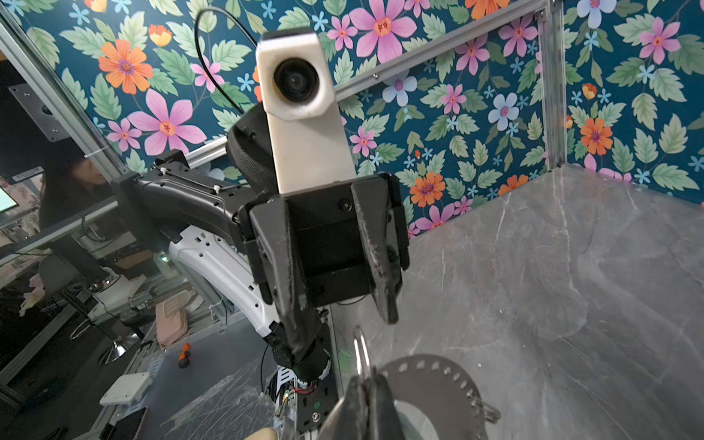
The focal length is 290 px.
When you look at this photo, can you tell me which of the two, the point at [221, 249] or the point at [647, 120], is positioned farther away from the camera that took it?
point at [647, 120]
Which is closer: the point at [305, 13], the point at [175, 291]?
point at [305, 13]
Check whether the point at [444, 330] lies at a greater depth than the point at [94, 284]. (Y/N)
N
